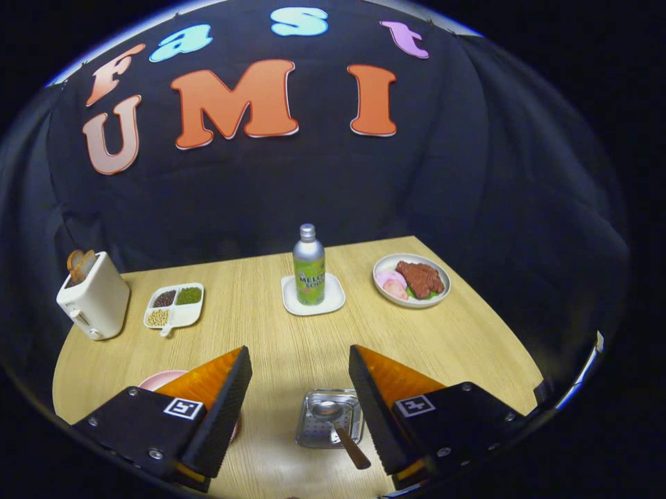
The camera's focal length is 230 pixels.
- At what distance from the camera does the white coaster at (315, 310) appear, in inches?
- 18.3 in
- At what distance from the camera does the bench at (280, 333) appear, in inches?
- 16.1 in
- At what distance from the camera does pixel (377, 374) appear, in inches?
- 3.9 in
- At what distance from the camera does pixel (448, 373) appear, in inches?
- 12.4 in
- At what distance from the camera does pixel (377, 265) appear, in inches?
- 22.8 in
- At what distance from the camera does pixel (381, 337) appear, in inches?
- 15.8 in
